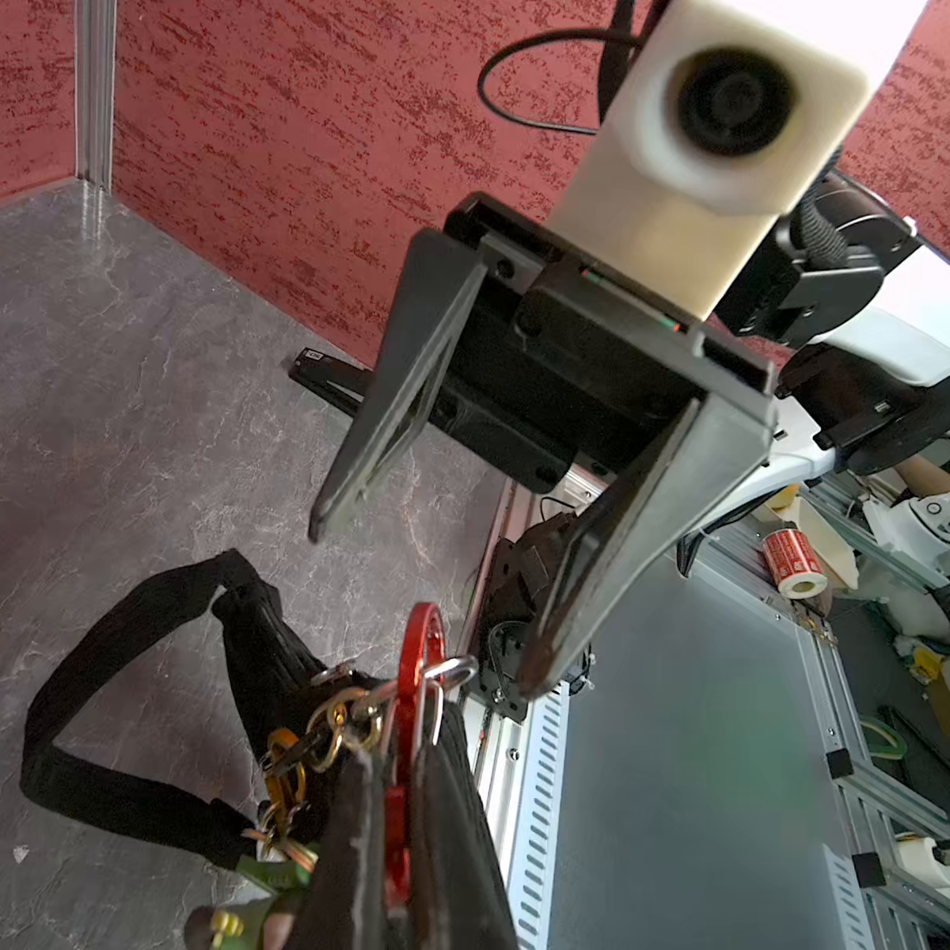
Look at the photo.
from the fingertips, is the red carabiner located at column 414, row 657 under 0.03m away yes
